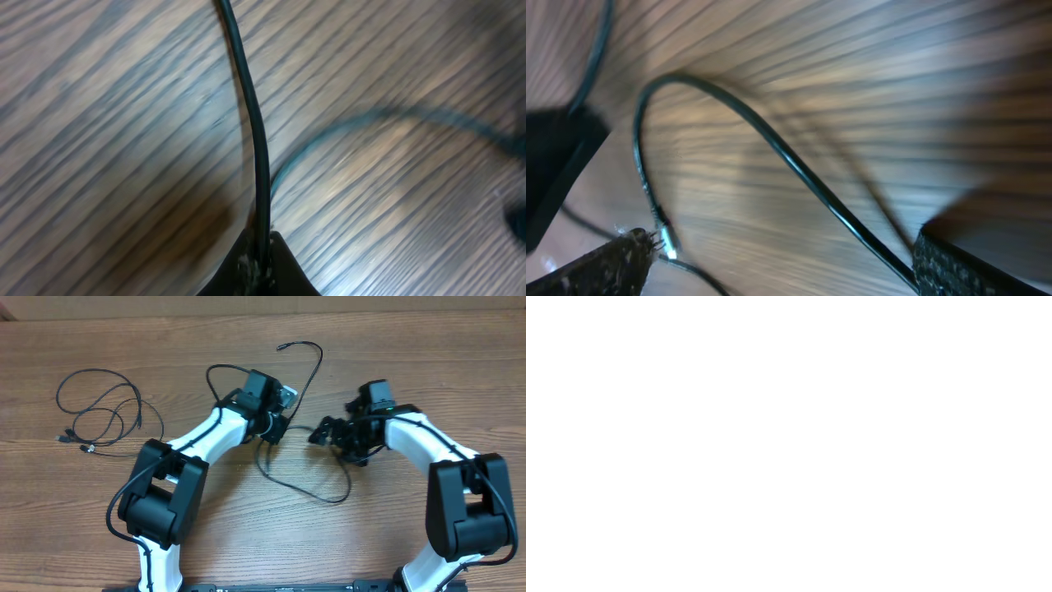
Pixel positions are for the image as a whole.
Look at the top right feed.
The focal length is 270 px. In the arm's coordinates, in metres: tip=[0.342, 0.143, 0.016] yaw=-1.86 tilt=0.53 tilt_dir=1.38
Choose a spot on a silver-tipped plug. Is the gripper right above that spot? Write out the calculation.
Silver-tipped plug: pixel (666, 241)
Where the gripper would land: (817, 202)
Offset right in the image: about -0.128 m
Offset up in the image: about -0.095 m
Image right, in the arm's axes = (cos(yaw), sin(yaw)) = (cos(-1.86), sin(-1.86)) = (-0.285, -0.958)
Image up, in the arm's axes = (-sin(yaw), cos(yaw)) = (0.958, -0.285)
Move = offset right * image right + offset up * image up = -0.128 * (-0.285, -0.958) + (-0.095) * (0.958, -0.285) = (-0.055, 0.150) m
Goal = tip + move = (0.342, 0.143) + (-0.055, 0.150) = (0.287, 0.293) m
Distance to move = sqrt((-0.055)^2 + 0.150^2) = 0.160 m
Lined up (within 0.02 m)? 0.160 >= 0.02, so no
